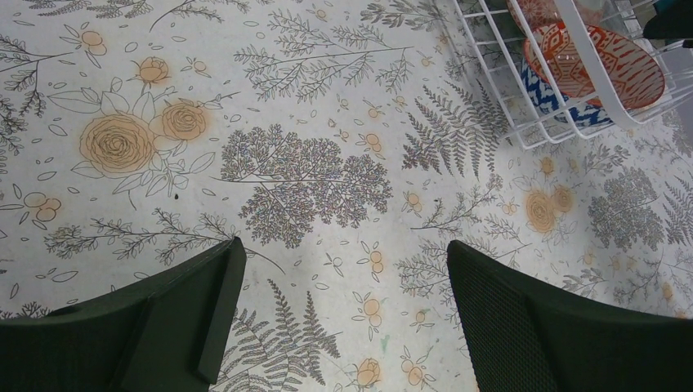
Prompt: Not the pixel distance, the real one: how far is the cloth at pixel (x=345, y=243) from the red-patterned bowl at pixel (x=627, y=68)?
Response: About 302 mm, straight-line.

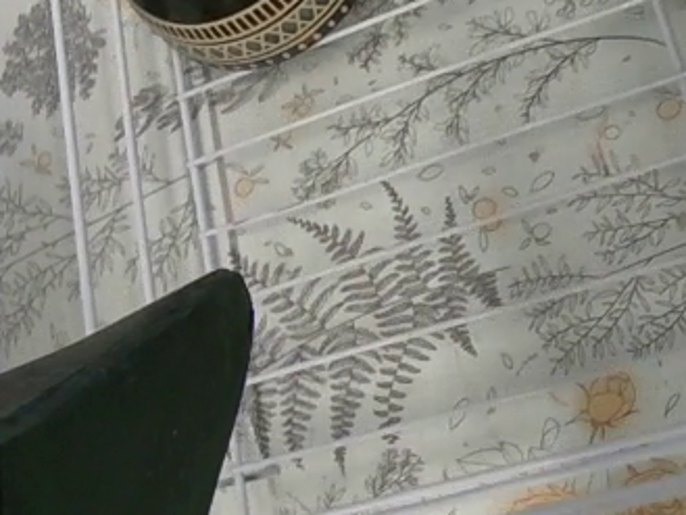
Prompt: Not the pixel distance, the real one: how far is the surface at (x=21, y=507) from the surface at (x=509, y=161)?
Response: About 271 mm, straight-line.

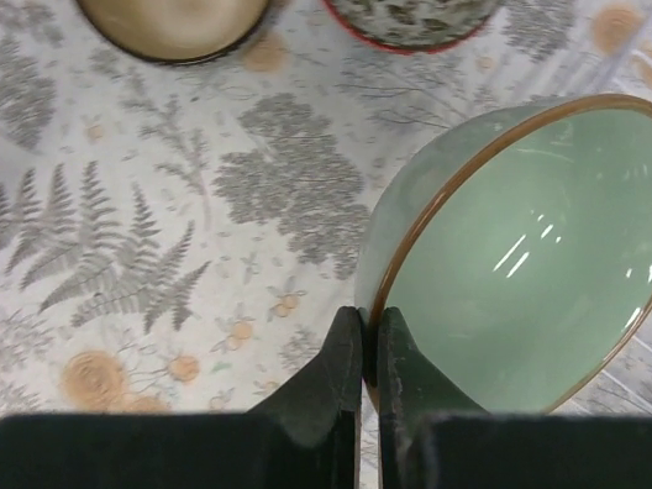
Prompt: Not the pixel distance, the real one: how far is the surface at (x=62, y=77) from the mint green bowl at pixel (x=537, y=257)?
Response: About 312 mm, straight-line.

